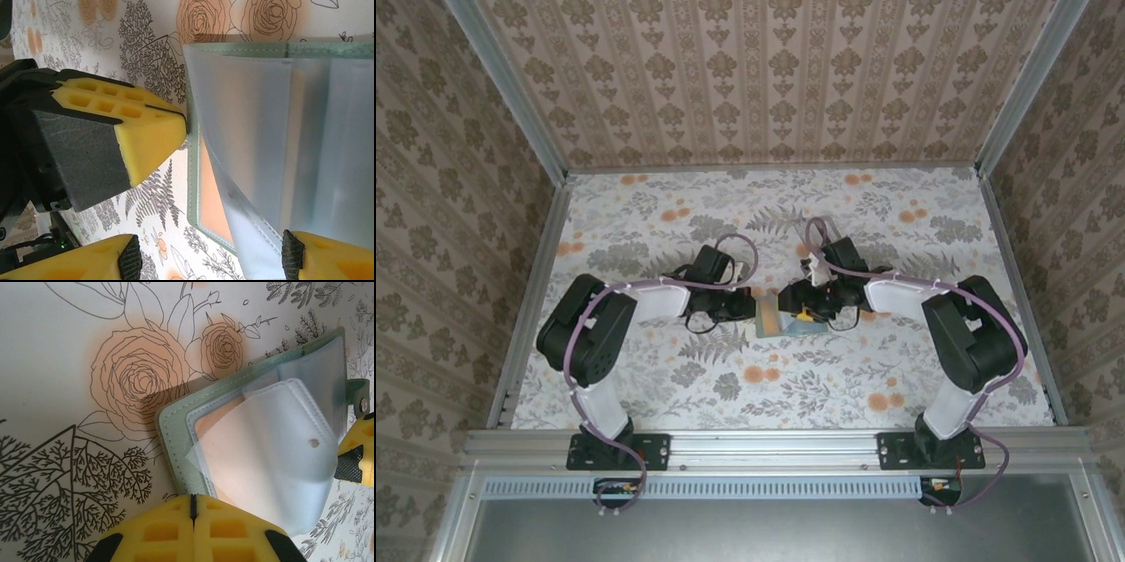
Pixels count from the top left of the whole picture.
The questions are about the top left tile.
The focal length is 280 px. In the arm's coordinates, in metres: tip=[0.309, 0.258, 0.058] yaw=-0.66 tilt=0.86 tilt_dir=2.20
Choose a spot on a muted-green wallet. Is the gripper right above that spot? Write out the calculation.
Muted-green wallet: pixel (293, 51)
Where the gripper would land: (285, 204)
Offset right in the image ~ 0.000 m
Offset up in the image ~ 0.063 m
Image right, in the arm's axes = (cos(yaw), sin(yaw)) = (cos(-0.66), sin(-0.66)) = (0.790, -0.613)
Image up, in the arm's axes = (-sin(yaw), cos(yaw)) = (0.613, 0.790)
Move = offset right * image right + offset up * image up = 0.000 * (0.790, -0.613) + 0.063 * (0.613, 0.790) = (0.039, 0.050) m
New position = tip + move = (0.309, 0.258) + (0.039, 0.050) = (0.348, 0.308) m
Length of the move = sqrt(0.039**2 + 0.050**2) = 0.063 m
Lined up (within 0.02 m)? 0.063 >= 0.02, so no
